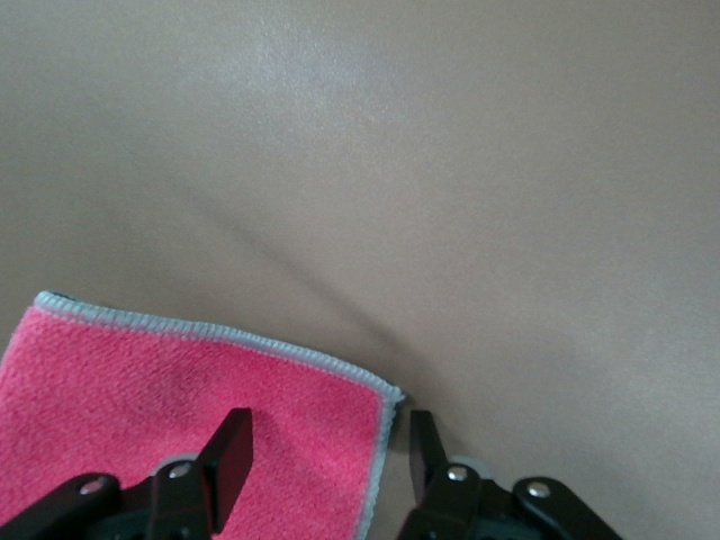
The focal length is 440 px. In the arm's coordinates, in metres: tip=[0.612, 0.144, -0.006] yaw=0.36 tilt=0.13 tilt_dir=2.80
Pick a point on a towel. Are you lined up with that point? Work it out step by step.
Towel: at (110, 390)
Going straight down, the gripper lands at: (334, 430)
Error right in the image ≈ -0.070 m
Error up in the image ≈ 0.022 m
Image right, in the arm's axes = (cos(yaw), sin(yaw)) = (cos(0.36), sin(0.36)) = (0.936, 0.352)
Image up, in the arm's axes = (-sin(yaw), cos(yaw)) = (-0.352, 0.936)
Move = error right × image right + error up × image up = -0.070 × (0.936, 0.352) + 0.022 × (-0.352, 0.936) = (-0.073, -0.004) m
Target = tip + move = (0.612, 0.144) + (-0.073, -0.004) = (0.539, 0.140) m
Distance to move = √((-0.073)² + (-0.004)²) = 0.073 m
Lined up (within 0.02 m)? 0.073 ≥ 0.02, so no
